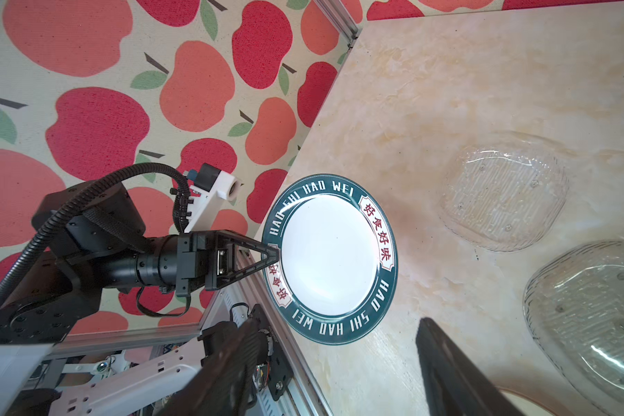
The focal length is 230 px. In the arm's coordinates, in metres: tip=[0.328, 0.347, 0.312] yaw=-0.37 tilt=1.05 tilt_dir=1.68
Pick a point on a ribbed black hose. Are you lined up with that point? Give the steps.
Ribbed black hose: at (70, 210)
Spot straight below the gripper: (475, 314)
Offset right in the picture: about -0.252 m
Offset up in the picture: about 0.088 m
Picture right, in the arm's axes = (cos(yaw), sin(yaw)) = (cos(-0.37), sin(-0.37)) = (0.932, -0.362)
Picture up, in the arm's axes = (-sin(yaw), cos(yaw)) = (0.362, 0.932)
Move = offset right * picture right + offset up * picture up = -0.252 * (0.932, -0.362) + 0.088 * (0.362, 0.932) = (-0.203, 0.173) m
New position = tip + move = (0.328, 0.347) + (-0.203, 0.173) = (0.125, 0.520) m
Length of the move = sqrt((-0.203)^2 + 0.173^2) = 0.267 m
Lined up (within 0.02 m)? 0.267 >= 0.02, so no
